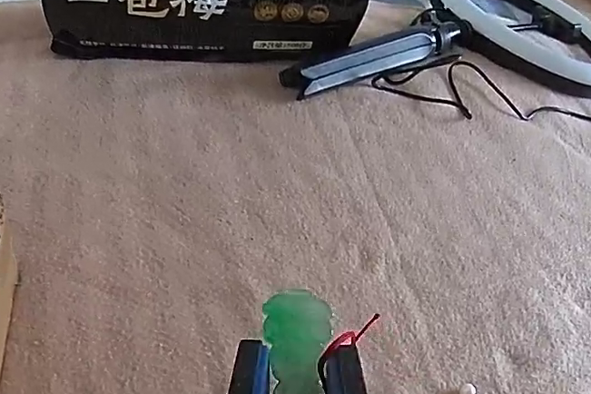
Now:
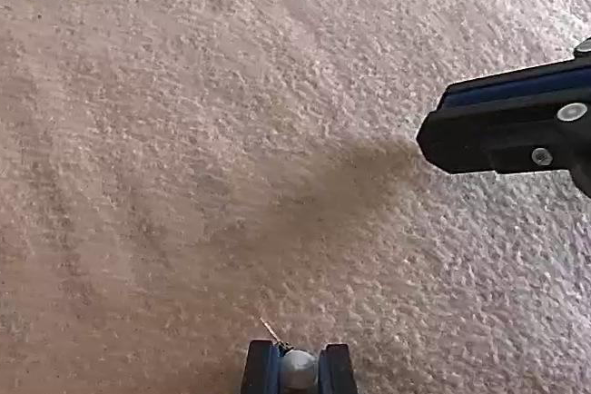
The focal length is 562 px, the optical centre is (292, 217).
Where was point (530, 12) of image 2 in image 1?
[548, 300]
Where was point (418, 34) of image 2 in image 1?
[477, 310]
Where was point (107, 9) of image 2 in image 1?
[297, 248]
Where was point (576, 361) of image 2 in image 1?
out of view
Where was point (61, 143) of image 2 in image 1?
hidden
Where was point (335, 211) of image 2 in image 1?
out of view
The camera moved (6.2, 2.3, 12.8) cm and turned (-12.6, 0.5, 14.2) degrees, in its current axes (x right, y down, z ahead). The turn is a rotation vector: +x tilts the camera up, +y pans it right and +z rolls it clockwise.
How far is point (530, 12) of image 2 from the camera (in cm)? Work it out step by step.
In image 1: (548, 300)
Lens distortion: too large to triangulate
Depth ≈ 20.4 cm
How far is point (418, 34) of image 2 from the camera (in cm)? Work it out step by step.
In image 1: (477, 310)
Lens distortion: too large to triangulate
Depth ≈ 19.0 cm
